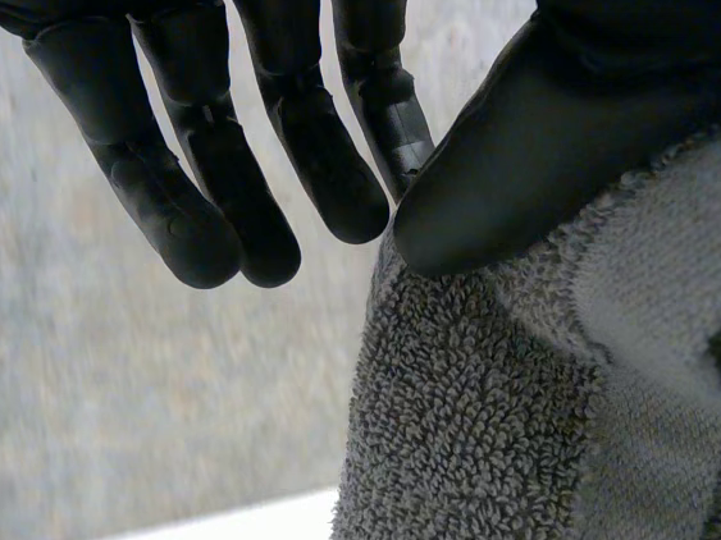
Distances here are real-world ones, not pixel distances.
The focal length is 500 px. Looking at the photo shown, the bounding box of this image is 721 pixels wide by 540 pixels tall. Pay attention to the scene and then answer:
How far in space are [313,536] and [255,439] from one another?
0.156 m

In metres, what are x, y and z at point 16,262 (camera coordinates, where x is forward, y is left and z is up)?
(0.606, 0.425, 0.009)

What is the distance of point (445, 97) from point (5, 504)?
0.795 meters

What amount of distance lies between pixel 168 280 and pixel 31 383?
206 millimetres

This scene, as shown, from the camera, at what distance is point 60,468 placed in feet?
1.981

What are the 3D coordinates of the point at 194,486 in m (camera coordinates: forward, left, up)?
(0.639, 0.218, -0.284)

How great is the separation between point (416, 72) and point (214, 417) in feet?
1.857

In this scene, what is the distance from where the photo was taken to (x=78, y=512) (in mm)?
605

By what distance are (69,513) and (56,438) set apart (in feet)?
0.316

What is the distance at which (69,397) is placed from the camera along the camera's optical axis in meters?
0.611

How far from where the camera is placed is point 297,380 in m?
0.680

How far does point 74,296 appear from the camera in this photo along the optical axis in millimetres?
620

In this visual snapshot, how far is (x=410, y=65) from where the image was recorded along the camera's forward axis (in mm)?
746

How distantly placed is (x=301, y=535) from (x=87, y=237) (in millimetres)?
449

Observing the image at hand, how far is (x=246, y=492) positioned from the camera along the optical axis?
655mm

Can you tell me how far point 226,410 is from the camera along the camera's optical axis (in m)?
0.655

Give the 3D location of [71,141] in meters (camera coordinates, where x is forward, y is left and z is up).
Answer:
(0.631, 0.367, 0.163)

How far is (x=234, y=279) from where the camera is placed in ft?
2.193
